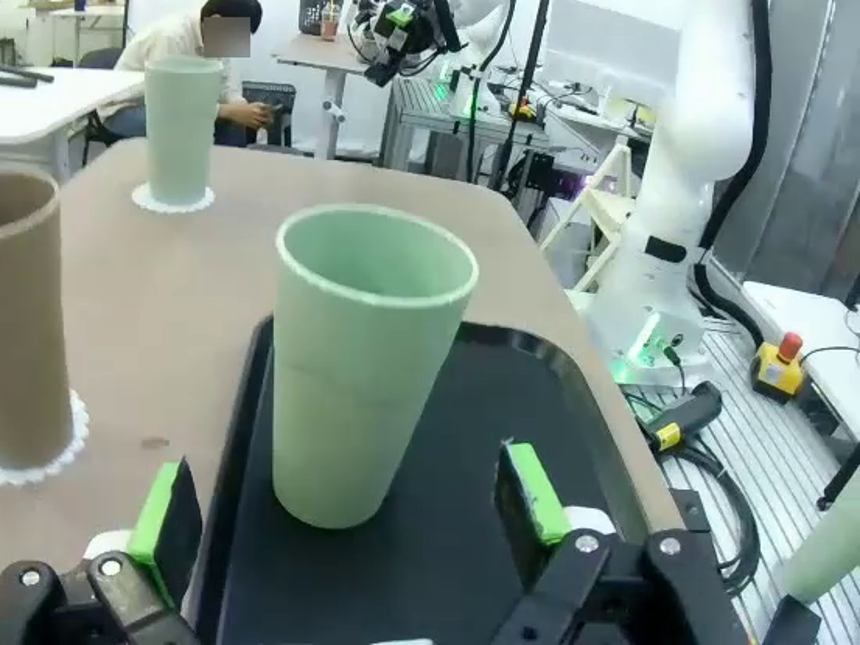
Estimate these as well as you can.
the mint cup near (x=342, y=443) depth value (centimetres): 24.5
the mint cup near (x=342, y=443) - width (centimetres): 7.2
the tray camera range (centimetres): 27.1
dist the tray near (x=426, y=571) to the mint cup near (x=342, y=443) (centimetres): 9.6
